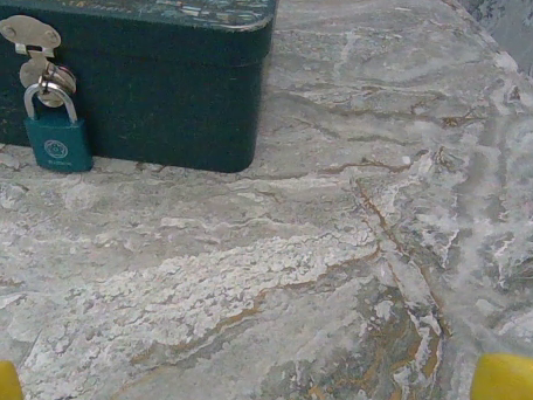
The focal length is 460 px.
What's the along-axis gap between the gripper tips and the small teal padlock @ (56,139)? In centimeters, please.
About 11.9 cm
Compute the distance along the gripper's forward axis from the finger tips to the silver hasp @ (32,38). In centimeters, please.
About 10.8 cm
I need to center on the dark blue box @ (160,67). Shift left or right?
Left
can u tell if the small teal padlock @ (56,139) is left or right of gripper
Left
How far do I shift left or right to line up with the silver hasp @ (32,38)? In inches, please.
3.1 in to the left
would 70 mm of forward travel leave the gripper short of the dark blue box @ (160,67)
Yes
